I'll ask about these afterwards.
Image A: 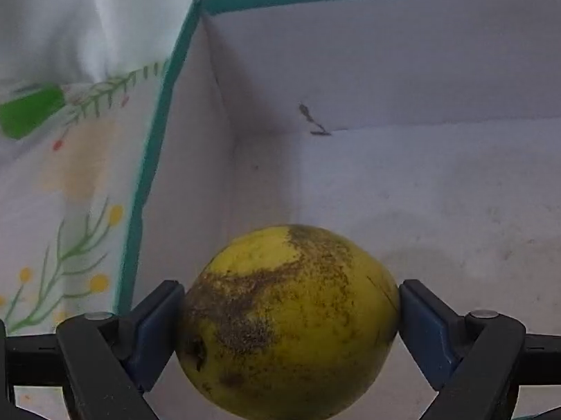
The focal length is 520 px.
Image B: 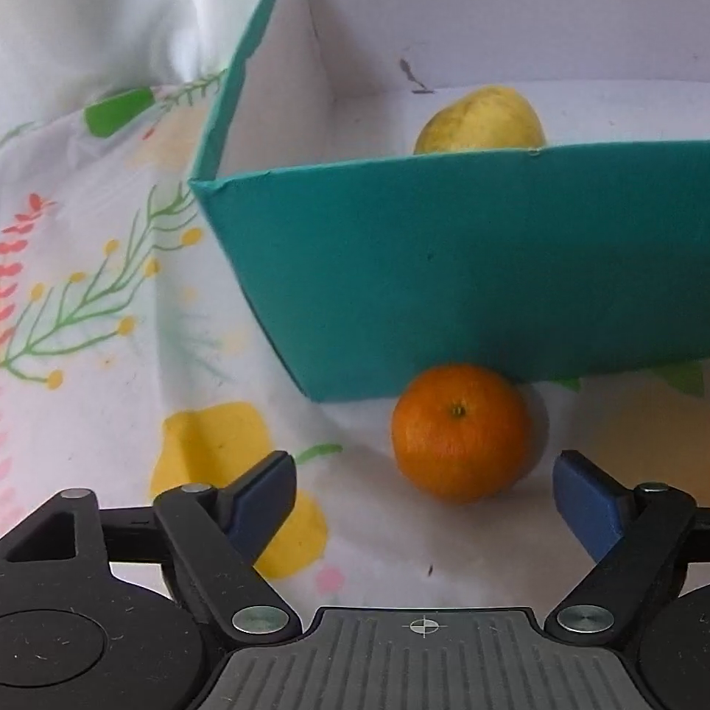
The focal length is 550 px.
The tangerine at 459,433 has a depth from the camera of 16.0cm.
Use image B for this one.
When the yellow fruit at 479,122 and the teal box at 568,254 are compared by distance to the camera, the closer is the teal box.
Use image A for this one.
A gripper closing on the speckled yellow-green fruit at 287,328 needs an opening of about 5.2cm.
